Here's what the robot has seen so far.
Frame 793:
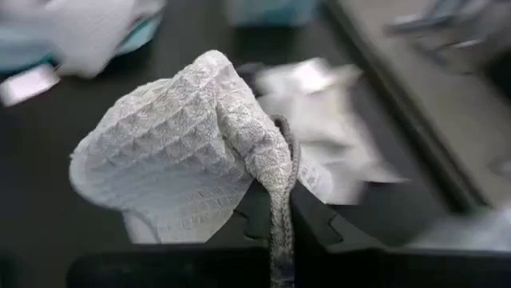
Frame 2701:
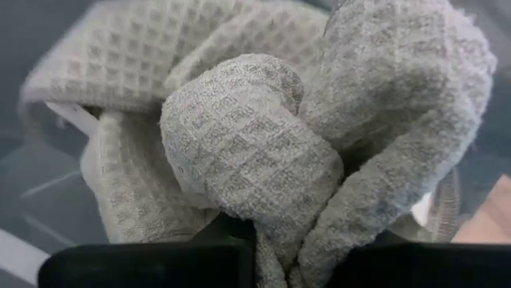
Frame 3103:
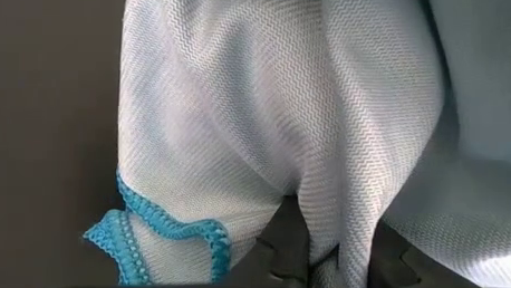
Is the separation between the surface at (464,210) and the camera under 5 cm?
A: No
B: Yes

A

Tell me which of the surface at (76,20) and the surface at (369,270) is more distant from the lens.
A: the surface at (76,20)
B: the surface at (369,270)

A

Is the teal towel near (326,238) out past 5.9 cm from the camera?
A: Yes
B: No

A

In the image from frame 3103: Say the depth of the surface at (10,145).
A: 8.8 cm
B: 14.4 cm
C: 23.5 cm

B

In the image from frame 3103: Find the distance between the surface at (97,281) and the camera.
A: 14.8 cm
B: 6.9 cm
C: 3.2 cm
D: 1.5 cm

A

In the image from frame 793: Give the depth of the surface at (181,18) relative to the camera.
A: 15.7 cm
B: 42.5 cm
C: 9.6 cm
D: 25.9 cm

B

